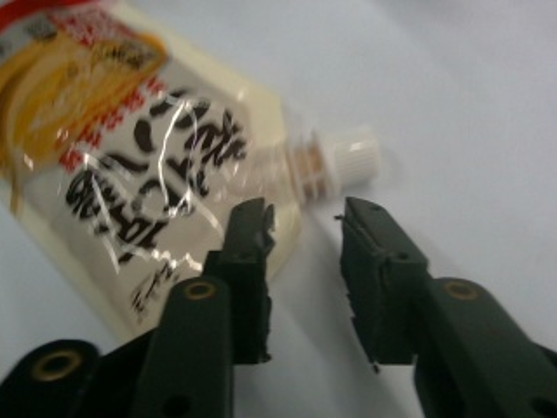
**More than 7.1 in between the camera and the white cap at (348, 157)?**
no

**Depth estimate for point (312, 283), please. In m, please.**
Point (312, 283) sits about 0.122 m away.

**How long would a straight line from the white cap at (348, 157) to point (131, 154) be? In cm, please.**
It's about 7.2 cm.

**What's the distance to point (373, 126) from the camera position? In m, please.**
That's 0.142 m.

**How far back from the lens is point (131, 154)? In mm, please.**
Point (131, 154) sits about 123 mm away.

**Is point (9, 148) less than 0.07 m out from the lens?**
no

